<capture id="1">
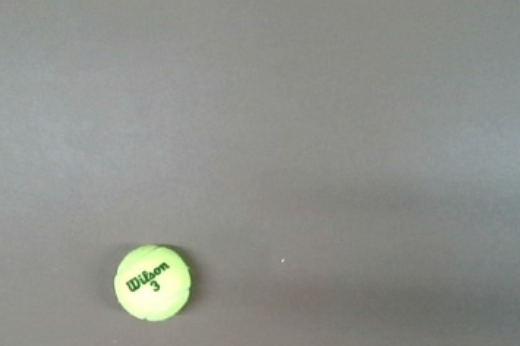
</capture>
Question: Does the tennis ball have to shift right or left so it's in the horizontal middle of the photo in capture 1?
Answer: right

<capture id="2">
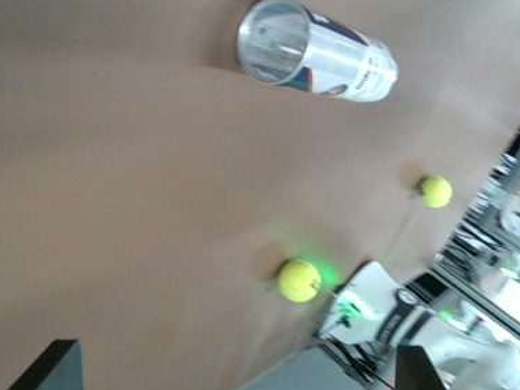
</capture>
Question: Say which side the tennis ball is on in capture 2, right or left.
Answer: right

